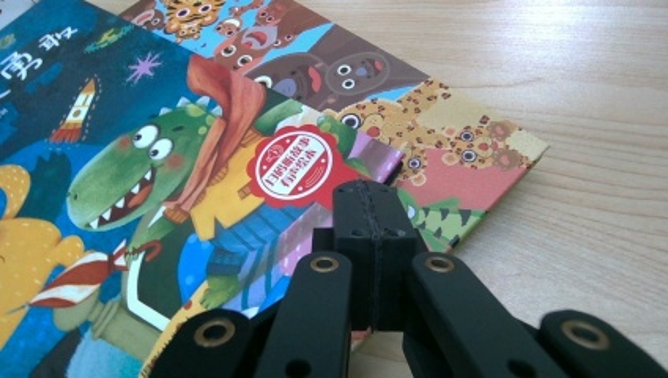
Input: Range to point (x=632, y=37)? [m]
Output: 0.161m.
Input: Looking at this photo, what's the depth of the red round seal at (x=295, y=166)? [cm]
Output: 13.2cm.
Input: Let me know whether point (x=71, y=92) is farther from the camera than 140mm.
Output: Yes.
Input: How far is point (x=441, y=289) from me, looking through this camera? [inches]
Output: 2.4in.
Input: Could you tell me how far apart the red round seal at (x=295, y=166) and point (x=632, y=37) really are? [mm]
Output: 171mm.
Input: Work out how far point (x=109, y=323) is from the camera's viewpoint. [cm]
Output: 11.7cm.
